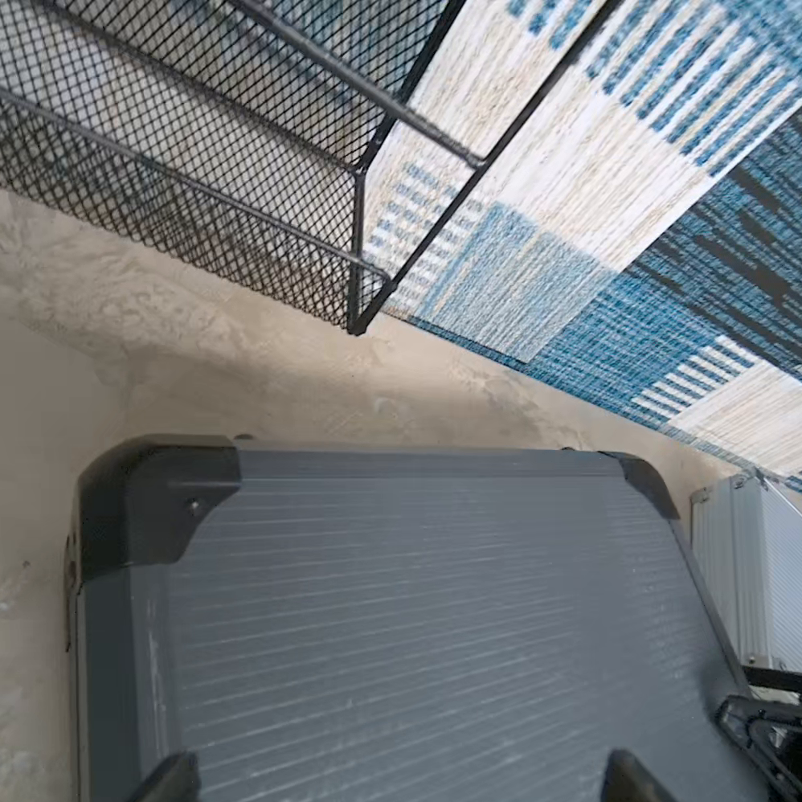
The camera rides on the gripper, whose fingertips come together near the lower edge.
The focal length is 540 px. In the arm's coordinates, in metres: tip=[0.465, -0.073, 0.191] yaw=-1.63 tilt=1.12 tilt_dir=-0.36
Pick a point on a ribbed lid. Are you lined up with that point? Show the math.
Ribbed lid: at (407, 634)
Where the gripper would land, going straight down: (274, 797)
Error right in the picture ≈ 0.041 m
Error up in the picture ≈ 0.048 m
Picture right, in the arm's axes = (cos(yaw), sin(yaw)) = (cos(-1.63), sin(-1.63)) = (-0.059, -0.998)
Picture up, in the arm's axes = (-sin(yaw), cos(yaw)) = (0.998, -0.059)
Move = error right × picture right + error up × picture up = 0.041 × (-0.059, -0.998) + 0.048 × (0.998, -0.059) = (0.045, -0.044) m
Goal = tip + move = (0.465, -0.073) + (0.045, -0.044) = (0.510, -0.117) m
Distance to move = √(0.045² + (-0.044)²) = 0.063 m
Lined up (within 0.02 m)? 0.063 ≥ 0.02, so no
